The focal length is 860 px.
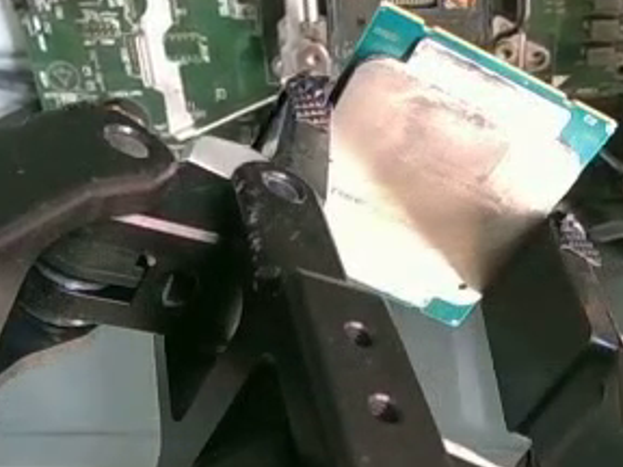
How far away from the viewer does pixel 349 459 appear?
0.231 ft

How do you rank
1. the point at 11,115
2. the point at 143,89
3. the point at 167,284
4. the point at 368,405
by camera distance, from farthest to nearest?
the point at 11,115, the point at 143,89, the point at 167,284, the point at 368,405

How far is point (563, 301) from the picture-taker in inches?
5.16

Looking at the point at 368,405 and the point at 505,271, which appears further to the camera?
the point at 505,271

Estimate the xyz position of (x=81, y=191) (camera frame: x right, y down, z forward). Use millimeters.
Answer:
(-24, -4, 93)

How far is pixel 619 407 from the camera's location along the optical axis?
0.11 m

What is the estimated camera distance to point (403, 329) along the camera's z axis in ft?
0.96

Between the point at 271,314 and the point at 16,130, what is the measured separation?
0.04 meters

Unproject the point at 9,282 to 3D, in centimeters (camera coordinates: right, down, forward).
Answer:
(-3.0, 0.5, 8.9)

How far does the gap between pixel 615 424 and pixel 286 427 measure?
47mm

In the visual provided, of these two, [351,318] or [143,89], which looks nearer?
[351,318]

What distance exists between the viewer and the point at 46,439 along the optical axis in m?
0.26

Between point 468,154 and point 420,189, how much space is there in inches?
0.40

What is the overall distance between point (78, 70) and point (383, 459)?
28.7 cm

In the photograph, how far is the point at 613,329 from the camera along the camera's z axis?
0.407ft

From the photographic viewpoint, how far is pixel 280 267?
0.314 feet

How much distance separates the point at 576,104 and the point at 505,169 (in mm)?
15

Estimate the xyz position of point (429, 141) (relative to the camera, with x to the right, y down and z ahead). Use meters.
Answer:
(0.019, -0.015, 0.139)

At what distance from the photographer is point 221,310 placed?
10.9 centimetres

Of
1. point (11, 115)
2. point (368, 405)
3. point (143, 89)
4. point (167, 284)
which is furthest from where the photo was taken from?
point (11, 115)

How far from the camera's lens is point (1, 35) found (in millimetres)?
341

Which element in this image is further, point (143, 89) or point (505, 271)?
point (143, 89)
